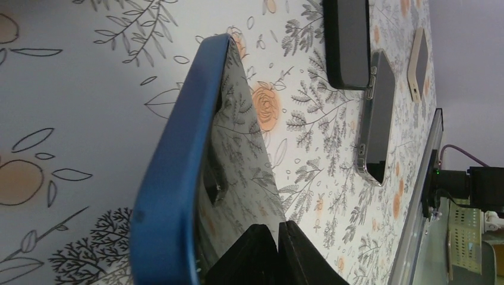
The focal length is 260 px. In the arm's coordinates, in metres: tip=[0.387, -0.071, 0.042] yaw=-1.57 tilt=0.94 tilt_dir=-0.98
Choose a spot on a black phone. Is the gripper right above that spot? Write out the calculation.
Black phone: pixel (345, 12)
Where the gripper would land: (258, 234)
Gap right in the picture ~ 0.141 m
Gap up in the picture ~ 0.148 m
Picture right, in the arm's axes = (cos(yaw), sin(yaw)) = (cos(-1.57), sin(-1.57)) = (0.001, -1.000)
Picture up, in the arm's axes = (-sin(yaw), cos(yaw)) = (1.000, 0.001)
Move = gap right * picture right + gap up * picture up = 0.141 * (0.001, -1.000) + 0.148 * (1.000, 0.001) = (0.148, -0.141) m
Goal = tip + move = (0.387, -0.071) + (0.148, -0.141) = (0.535, -0.212) m
Distance to move = sqrt(0.148**2 + (-0.141)**2) = 0.204 m
Lined up (within 0.02 m)? 0.204 >= 0.02, so no
